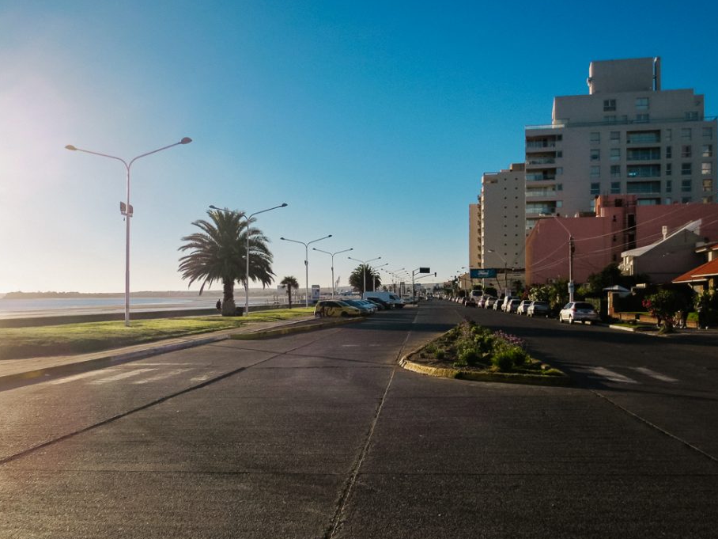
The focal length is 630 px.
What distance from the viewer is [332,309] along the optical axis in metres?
49.5

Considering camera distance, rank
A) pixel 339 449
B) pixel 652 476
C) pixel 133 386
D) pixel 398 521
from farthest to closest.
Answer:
pixel 133 386
pixel 339 449
pixel 652 476
pixel 398 521

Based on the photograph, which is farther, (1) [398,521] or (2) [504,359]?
(2) [504,359]

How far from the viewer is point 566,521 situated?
15.1 feet

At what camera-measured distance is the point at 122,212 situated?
32374 millimetres

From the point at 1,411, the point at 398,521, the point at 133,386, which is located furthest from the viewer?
the point at 133,386

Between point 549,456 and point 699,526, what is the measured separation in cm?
220

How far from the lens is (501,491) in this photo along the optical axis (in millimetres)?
5393

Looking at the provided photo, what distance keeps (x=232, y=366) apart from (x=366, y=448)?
10.3m

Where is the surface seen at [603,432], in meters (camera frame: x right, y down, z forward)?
(3.09, 2.06, 7.73)

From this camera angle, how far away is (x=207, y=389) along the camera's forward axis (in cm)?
1226

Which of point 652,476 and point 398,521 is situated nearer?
point 398,521

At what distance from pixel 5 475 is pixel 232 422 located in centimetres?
308

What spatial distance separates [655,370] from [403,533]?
41.3 feet

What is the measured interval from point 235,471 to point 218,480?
320 millimetres

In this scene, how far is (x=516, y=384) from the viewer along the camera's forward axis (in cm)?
1226

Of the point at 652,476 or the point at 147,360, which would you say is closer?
the point at 652,476

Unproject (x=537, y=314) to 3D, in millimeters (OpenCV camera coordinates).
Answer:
(15092, 3845, 52485)

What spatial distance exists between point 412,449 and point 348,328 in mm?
30335

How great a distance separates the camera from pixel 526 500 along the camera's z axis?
5.11m

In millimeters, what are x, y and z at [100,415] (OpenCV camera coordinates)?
(-3872, 2188, 9447)

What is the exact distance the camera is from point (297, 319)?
4525 cm

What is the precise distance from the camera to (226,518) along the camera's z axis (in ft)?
15.8
